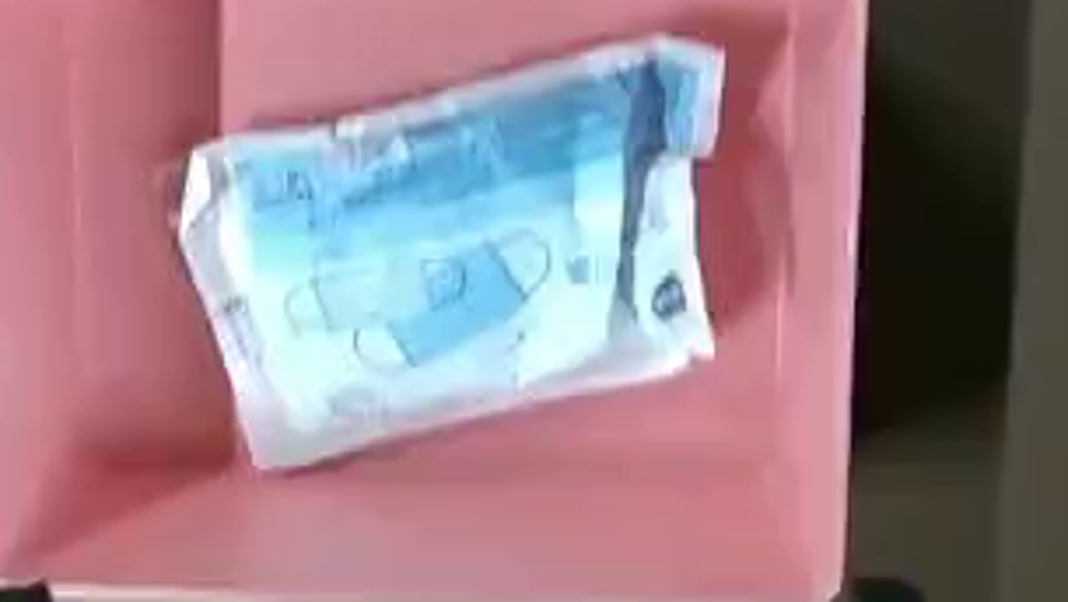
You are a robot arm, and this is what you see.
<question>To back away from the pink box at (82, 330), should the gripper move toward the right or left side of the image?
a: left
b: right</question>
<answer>b</answer>
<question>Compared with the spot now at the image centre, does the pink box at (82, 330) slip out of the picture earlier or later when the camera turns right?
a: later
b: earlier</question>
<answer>b</answer>
